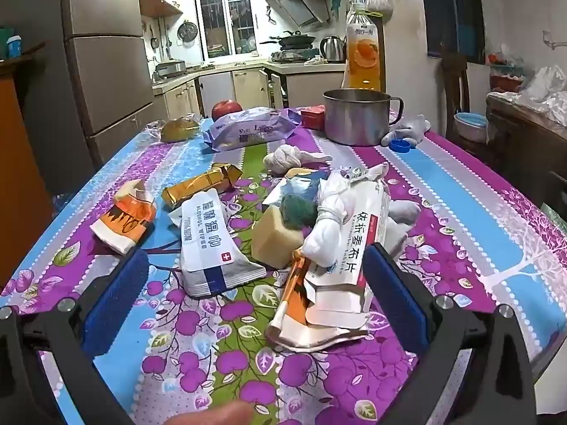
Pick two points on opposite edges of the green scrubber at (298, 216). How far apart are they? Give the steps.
Actual size ≈ 3.0 cm
Endpoints: (298, 196), (298, 229)
Size in the image = 229 - 196 = 33 px
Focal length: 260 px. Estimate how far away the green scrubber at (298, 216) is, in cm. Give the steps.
Depth = focal length · actual size / size in the image = 260 · 3.0 / 33 = 23.6 cm
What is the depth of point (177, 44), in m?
3.062
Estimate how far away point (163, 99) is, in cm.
160.7
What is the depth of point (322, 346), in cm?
15.3
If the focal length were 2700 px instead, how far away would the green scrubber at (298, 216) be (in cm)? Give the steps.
Depth = focal length · actual size / size in the image = 2700 · 3.0 / 33 = 245.5 cm
